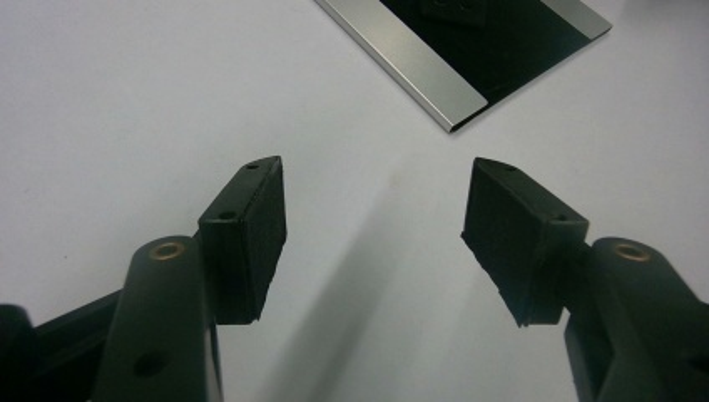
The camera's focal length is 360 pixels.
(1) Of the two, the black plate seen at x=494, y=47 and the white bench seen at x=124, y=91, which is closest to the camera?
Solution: The white bench.
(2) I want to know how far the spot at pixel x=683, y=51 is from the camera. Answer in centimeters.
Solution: Around 25.3 centimetres.
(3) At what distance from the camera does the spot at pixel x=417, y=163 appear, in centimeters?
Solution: Around 17.9 centimetres.
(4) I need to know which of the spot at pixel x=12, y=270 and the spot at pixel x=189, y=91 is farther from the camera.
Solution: The spot at pixel x=189, y=91.
